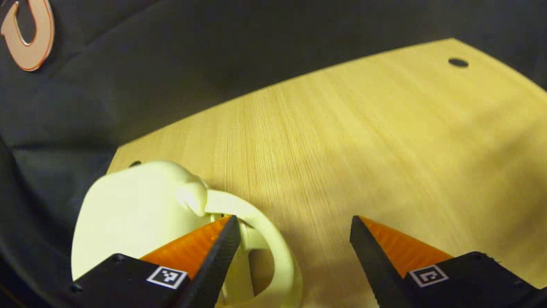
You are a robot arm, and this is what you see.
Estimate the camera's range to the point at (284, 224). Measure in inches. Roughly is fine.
13 in from the camera.
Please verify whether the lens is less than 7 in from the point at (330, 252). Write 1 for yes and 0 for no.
0
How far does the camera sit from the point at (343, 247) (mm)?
About 268 mm.
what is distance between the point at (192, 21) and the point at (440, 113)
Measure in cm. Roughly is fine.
approx 52 cm
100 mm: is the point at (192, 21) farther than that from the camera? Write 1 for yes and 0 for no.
1
